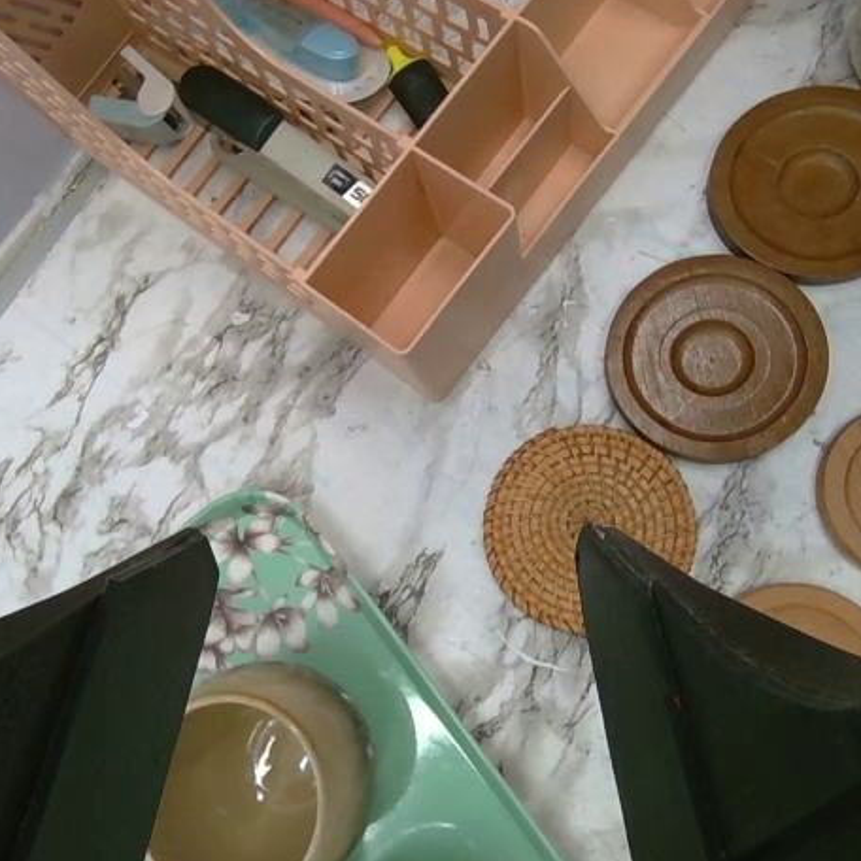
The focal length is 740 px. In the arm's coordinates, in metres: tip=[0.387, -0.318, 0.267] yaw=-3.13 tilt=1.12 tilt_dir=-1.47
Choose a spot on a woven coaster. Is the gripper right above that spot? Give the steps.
Woven coaster: pixel (584, 474)
Spot straight below the gripper: (503, 598)
Error right in the picture ~ 0.045 m
Error up in the picture ~ 0.061 m
Picture right, in the arm's axes = (cos(yaw), sin(yaw)) = (cos(-3.13), sin(-3.13)) = (-1.000, -0.012)
Picture up, in the arm's axes = (-sin(yaw), cos(yaw)) = (0.012, -1.000)
Move = error right * picture right + error up * picture up = 0.045 * (-1.000, -0.012) + 0.061 * (0.012, -1.000) = (-0.044, -0.062) m
New position = tip + move = (0.387, -0.318) + (-0.044, -0.062) = (0.343, -0.380) m
Length of the move = sqrt((-0.044)**2 + (-0.062)**2) = 0.076 m
Lined up (within 0.02 m)? 0.076 >= 0.02, so no
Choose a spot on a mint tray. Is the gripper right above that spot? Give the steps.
Mint tray: pixel (446, 820)
Spot straight below the gripper: (503, 598)
Error right in the picture ~ -0.032 m
Error up in the picture ~ -0.108 m
Picture right, in the arm's axes = (cos(yaw), sin(yaw)) = (cos(-3.13), sin(-3.13)) = (-1.000, -0.012)
Picture up, in the arm's axes = (-sin(yaw), cos(yaw)) = (0.012, -1.000)
Move = error right * picture right + error up * picture up = -0.032 * (-1.000, -0.012) + (-0.108) * (0.012, -1.000) = (0.031, 0.108) m
New position = tip + move = (0.387, -0.318) + (0.031, 0.108) = (0.418, -0.210) m
Length of the move = sqrt(0.031**2 + 0.108**2) = 0.112 m
Lined up (within 0.02 m)? 0.112 >= 0.02, so no
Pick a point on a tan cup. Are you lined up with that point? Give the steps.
Tan cup: pixel (265, 795)
Spot straight below the gripper: (503, 598)
Error right in the picture ~ -0.122 m
Error up in the picture ~ -0.097 m
Picture right, in the arm's axes = (cos(yaw), sin(yaw)) = (cos(-3.13), sin(-3.13)) = (-1.000, -0.012)
Picture up, in the arm's axes = (-sin(yaw), cos(yaw)) = (0.012, -1.000)
Move = error right * picture right + error up * picture up = -0.122 * (-1.000, -0.012) + (-0.097) * (0.012, -1.000) = (0.121, 0.098) m
New position = tip + move = (0.387, -0.318) + (0.121, 0.098) = (0.508, -0.220) m
Length of the move = sqrt(0.121**2 + 0.098**2) = 0.156 m
Lined up (within 0.02 m)? 0.156 >= 0.02, so no
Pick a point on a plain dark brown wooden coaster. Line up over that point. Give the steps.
Plain dark brown wooden coaster: pixel (824, 172)
Spot straight below the gripper: (503, 598)
Error right in the picture ~ 0.179 m
Error up in the picture ~ 0.215 m
Picture right, in the arm's axes = (cos(yaw), sin(yaw)) = (cos(-3.13), sin(-3.13)) = (-1.000, -0.012)
Picture up, in the arm's axes = (-sin(yaw), cos(yaw)) = (0.012, -1.000)
Move = error right * picture right + error up * picture up = 0.179 * (-1.000, -0.012) + 0.215 * (0.012, -1.000) = (-0.176, -0.217) m
New position = tip + move = (0.387, -0.318) + (-0.176, -0.217) = (0.211, -0.535) m
Length of the move = sqrt((-0.176)**2 + (-0.217)**2) = 0.279 m
Lined up before the move (within 0.02 m)? 0.279 >= 0.02, so no
